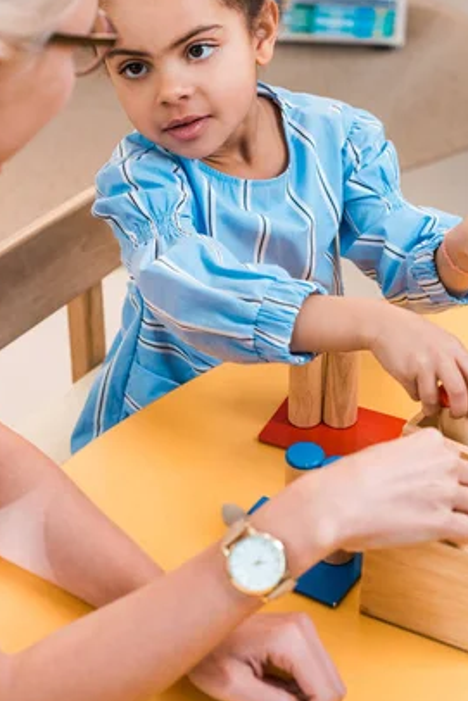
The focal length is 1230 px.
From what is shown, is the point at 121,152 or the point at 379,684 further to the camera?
the point at 121,152

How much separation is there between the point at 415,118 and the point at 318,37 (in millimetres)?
582

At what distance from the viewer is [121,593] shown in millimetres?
1066

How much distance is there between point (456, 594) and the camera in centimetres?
102

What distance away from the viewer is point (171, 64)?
1345 mm

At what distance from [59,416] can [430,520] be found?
82cm

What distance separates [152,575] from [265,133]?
68 cm

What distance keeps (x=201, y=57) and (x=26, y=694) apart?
75 centimetres

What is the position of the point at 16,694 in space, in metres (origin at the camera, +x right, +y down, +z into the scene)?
(-0.16, 0.25, 0.91)

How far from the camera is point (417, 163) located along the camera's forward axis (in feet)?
11.0

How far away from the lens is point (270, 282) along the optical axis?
4.29ft

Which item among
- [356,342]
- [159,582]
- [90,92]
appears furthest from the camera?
[90,92]

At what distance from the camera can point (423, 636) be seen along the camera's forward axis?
1062 millimetres

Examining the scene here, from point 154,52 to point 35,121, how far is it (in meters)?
0.42

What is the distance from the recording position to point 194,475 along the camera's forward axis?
4.06 feet

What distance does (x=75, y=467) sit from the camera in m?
1.24

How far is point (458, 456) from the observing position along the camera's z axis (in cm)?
103

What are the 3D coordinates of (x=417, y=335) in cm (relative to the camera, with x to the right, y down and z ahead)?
(18, -1, 122)

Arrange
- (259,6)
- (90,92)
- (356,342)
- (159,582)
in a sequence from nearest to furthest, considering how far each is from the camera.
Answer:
(159,582) → (356,342) → (259,6) → (90,92)

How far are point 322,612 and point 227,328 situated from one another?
34 cm

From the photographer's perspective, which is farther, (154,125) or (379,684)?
(154,125)

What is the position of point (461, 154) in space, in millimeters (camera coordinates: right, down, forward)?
(634, -545, 3395)

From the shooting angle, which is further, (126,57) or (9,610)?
(126,57)
